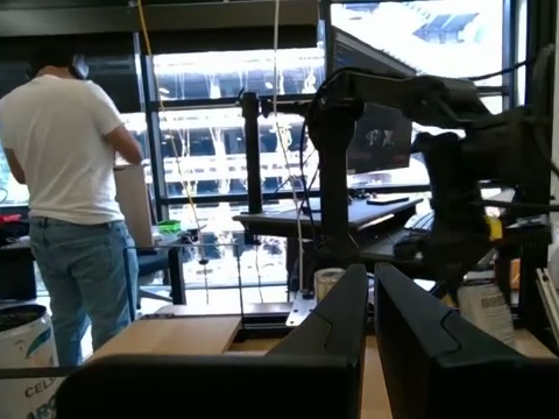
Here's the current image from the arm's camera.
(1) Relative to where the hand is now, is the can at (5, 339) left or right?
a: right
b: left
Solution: b
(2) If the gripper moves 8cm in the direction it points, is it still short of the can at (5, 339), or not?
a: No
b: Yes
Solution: b
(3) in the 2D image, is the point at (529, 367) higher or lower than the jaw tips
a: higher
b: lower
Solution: b
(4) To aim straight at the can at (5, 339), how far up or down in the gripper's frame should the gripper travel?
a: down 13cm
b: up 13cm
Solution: a
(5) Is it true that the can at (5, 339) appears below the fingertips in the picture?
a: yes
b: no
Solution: a
